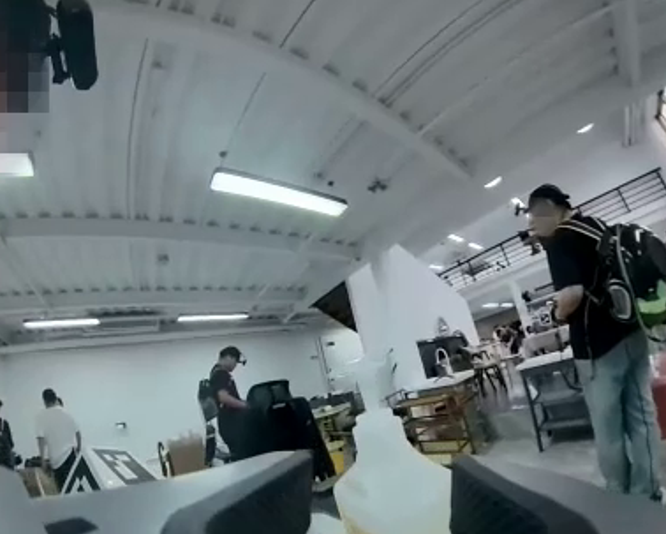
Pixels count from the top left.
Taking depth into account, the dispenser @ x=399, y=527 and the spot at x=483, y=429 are 3.02 m apart.
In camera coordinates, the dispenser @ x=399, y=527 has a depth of 0.10 m.
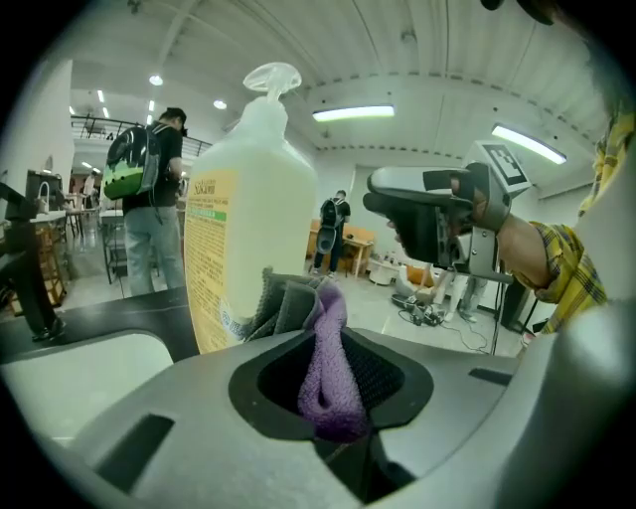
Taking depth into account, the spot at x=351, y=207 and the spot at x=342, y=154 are 1.50 m apart.
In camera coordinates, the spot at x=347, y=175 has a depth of 3.77 m.
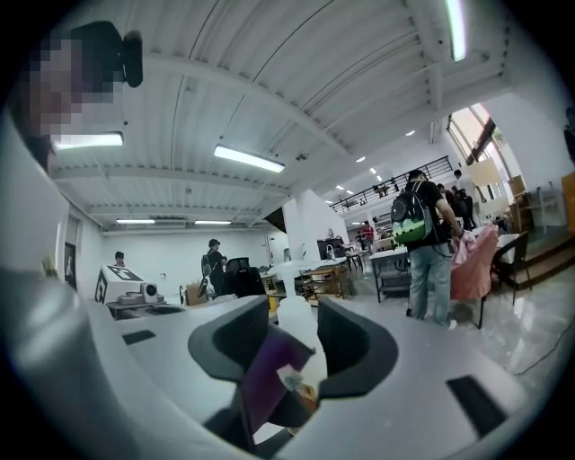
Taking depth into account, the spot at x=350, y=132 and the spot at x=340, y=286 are 2.88 m apart.
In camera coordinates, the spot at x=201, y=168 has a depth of 2.30 m.
